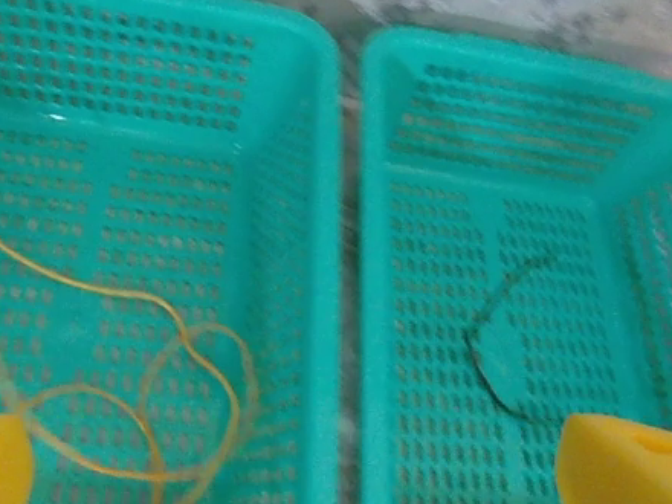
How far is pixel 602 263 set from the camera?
467mm

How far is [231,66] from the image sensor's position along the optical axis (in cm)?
36.4

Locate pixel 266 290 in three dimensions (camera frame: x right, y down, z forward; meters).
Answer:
(-0.040, 0.022, 0.338)

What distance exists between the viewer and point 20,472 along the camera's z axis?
0.09 metres

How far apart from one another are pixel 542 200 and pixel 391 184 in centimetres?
12.5

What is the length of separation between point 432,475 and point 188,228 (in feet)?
0.70

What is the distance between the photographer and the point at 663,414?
1.353 feet

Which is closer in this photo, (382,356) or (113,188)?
(382,356)

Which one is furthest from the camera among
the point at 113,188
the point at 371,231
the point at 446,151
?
the point at 446,151

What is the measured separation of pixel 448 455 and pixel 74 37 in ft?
1.11

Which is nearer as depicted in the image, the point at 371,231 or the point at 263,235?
the point at 371,231

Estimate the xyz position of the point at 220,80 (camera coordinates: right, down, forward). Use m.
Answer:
(-0.073, -0.109, 0.372)

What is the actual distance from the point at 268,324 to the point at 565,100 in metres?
0.25

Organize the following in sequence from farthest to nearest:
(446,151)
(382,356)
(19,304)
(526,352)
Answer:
1. (446,151)
2. (526,352)
3. (19,304)
4. (382,356)

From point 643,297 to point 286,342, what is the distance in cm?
27.8

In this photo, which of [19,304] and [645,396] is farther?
[645,396]

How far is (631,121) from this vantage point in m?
0.43

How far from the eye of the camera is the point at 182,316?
36.2cm

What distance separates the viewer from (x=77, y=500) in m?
0.31

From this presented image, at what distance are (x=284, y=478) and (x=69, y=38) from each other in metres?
0.28

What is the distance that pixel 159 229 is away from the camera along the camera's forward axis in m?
0.38

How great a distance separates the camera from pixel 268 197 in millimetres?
367

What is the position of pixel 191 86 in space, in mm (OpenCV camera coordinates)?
(-94, -108, 379)
